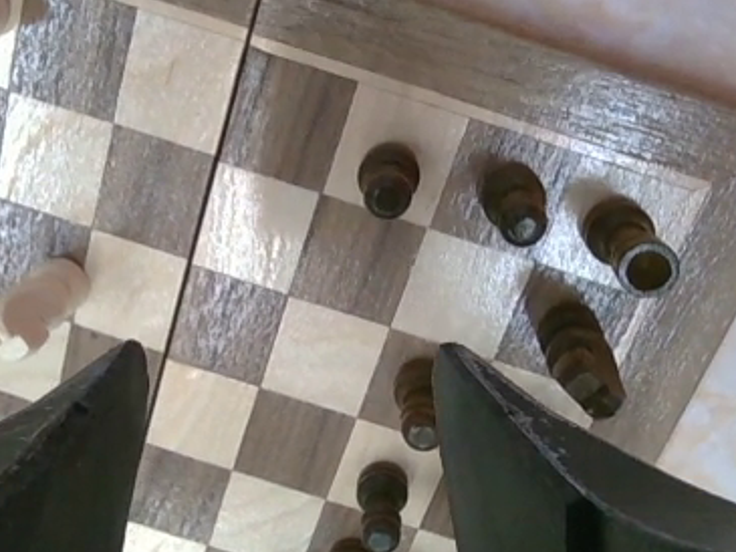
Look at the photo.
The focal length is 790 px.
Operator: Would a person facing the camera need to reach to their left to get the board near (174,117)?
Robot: no
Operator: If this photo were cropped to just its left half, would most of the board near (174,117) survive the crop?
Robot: yes
